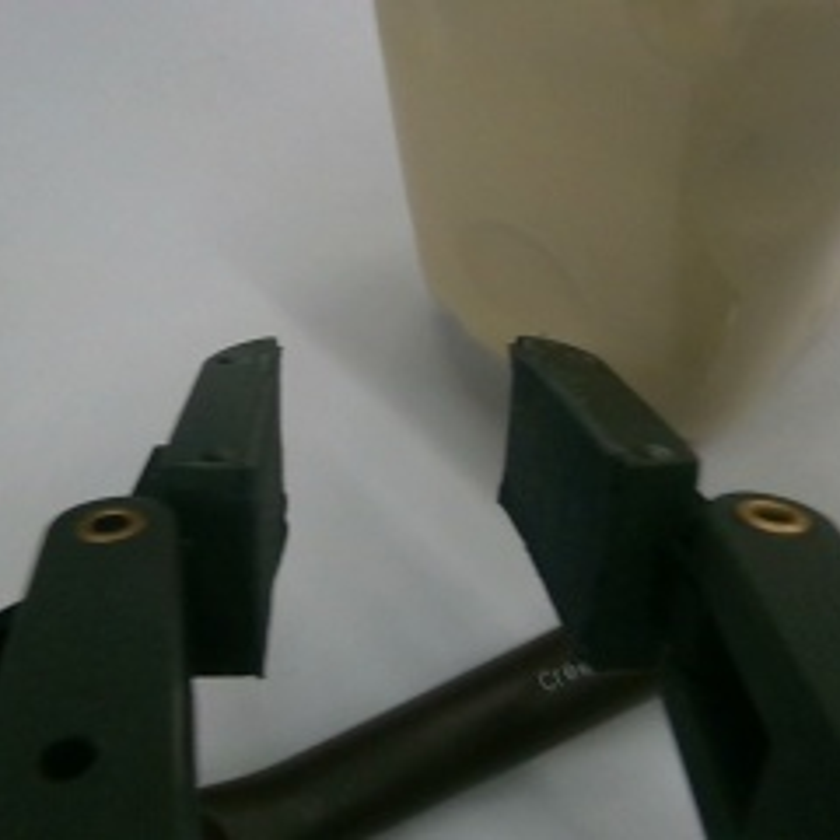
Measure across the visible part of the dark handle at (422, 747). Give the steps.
Physical size ≈ 1.8 cm
Edges: (403, 705), (445, 797)
Size in the image = √((445 - 403)² + (797 - 705)²) = 101 px
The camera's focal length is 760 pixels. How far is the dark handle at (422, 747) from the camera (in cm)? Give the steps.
Distance = focal length · physical size / size in the image = 760 · 1.8 / 101 = 13.5 cm
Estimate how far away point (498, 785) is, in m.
0.143
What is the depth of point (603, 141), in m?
0.103
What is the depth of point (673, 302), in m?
0.123
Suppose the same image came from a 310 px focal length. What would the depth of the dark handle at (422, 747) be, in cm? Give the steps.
Distance = focal length · physical size / size in the image = 310 · 1.8 / 101 = 5.5 cm
